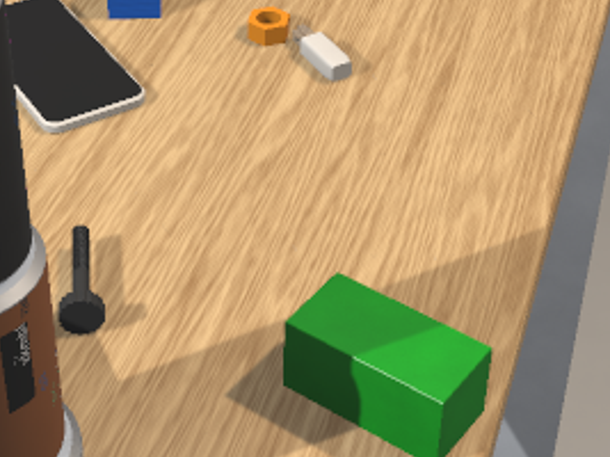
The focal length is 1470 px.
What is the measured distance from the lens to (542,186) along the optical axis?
33.63 inches

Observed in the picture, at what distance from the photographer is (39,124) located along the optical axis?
884mm

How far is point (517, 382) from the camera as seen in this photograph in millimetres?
1710

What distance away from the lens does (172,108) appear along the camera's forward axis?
90.4cm

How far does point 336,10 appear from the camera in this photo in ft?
3.270

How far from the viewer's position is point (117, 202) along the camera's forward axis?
2.734ft

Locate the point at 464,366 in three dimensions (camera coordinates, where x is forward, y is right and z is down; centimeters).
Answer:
(68.1, 7.3, 6.3)

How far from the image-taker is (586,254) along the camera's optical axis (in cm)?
156.5

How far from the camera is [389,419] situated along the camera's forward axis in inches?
27.23

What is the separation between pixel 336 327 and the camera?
0.698 m
